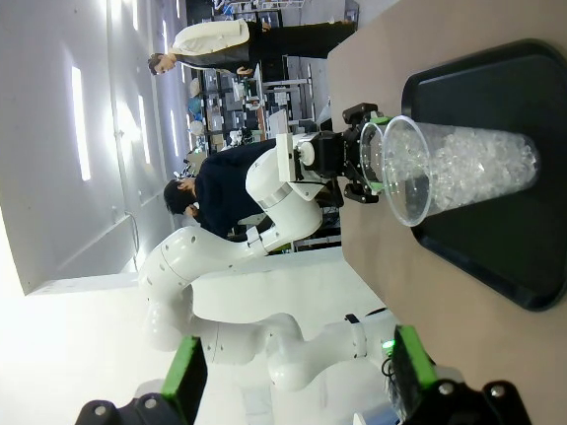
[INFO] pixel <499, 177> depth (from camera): 27.0 centimeters
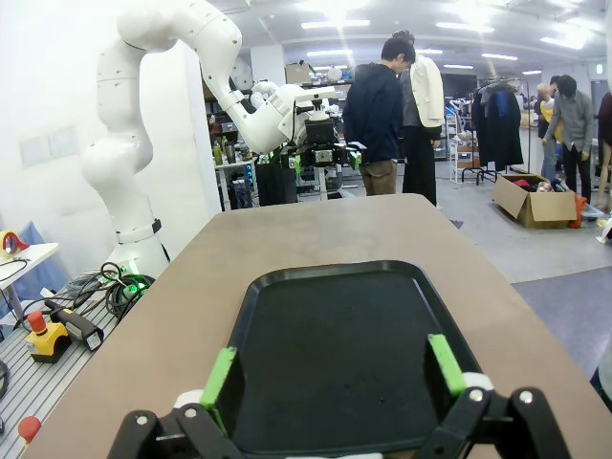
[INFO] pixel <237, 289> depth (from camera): 52.0 centimeters
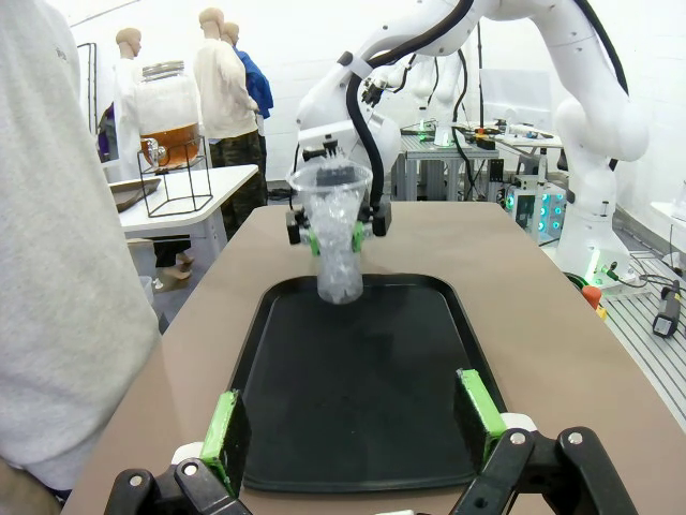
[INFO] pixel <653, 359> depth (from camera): 51.5 centimeters
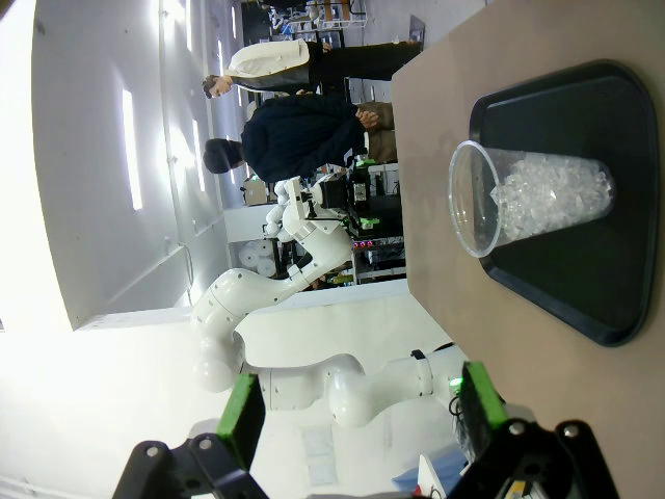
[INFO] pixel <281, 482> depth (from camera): 135.8 centimeters
